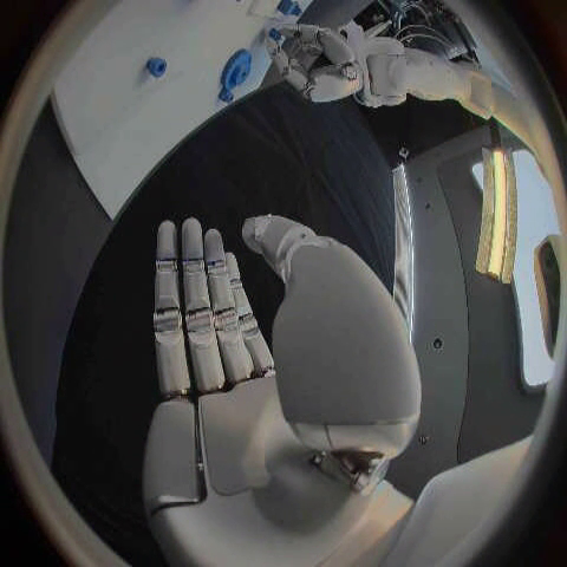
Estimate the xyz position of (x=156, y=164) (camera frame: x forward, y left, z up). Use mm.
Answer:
(161, 176, 135)

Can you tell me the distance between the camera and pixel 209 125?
0.216 metres

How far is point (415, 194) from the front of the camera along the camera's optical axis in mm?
1583

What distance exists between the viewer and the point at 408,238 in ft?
5.191

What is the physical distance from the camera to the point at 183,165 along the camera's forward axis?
19.5 cm

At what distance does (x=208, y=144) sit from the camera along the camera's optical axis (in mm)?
221

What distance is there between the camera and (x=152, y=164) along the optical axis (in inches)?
6.08

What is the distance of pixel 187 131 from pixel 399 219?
2.429 m

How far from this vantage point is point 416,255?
1.437 m

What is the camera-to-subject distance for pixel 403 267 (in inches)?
61.00

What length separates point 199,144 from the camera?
8.21 inches

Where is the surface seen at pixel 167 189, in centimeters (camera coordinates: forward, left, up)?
(18.1, 16.4, 10.9)

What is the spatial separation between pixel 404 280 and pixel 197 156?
203.5 cm

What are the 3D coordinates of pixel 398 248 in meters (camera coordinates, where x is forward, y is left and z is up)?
(1.663, -1.505, 0.346)
